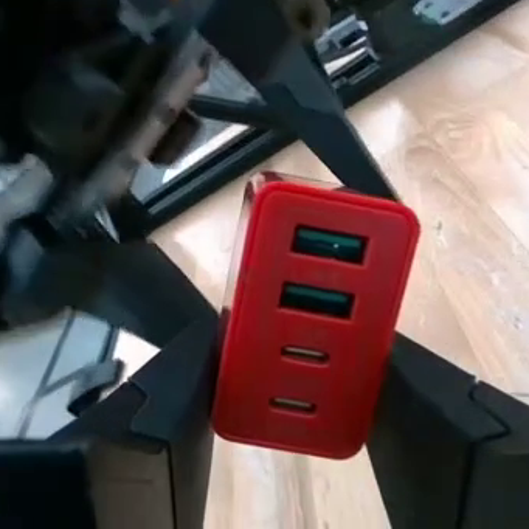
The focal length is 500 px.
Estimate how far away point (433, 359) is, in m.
0.082
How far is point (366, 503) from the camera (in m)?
0.219
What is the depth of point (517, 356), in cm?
22.5
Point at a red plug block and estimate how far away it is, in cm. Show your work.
Location: (329, 236)
Endpoints: (288, 450), (340, 192)
Size in pixels = √((340 − 288)² + (450 − 192)²) = 263 px
True size ≈ 4.5 cm
Depth = focal length × true size ÷ size in pixels = 500 × 4.5 ÷ 263 = 8.6 cm
